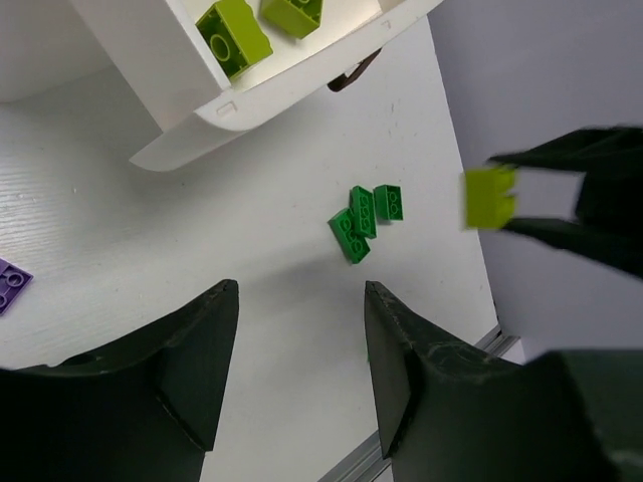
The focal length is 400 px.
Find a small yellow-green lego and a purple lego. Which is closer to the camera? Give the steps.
Small yellow-green lego: at (489, 206), depth ≈ 20.9 cm
Purple lego: at (16, 275), depth ≈ 26.6 cm
Comparison: 20.9 < 26.6
Answer: small yellow-green lego
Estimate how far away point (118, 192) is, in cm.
32.9
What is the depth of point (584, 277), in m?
0.661
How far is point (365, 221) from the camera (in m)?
0.495
